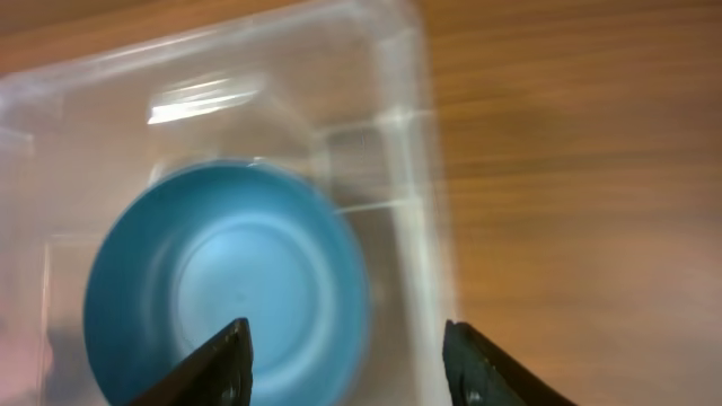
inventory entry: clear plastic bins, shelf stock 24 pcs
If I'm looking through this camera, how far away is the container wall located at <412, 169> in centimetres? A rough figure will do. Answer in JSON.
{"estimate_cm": 31}

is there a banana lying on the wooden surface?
no, there isn't

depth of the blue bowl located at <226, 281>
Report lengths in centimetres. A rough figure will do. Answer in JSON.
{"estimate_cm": 31}

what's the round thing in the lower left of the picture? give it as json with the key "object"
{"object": "blue bowl"}

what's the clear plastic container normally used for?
storing things

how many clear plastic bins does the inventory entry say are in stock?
the entry lists 24 pcs in stock.

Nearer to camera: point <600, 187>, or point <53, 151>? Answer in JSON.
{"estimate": "point <600, 187>"}

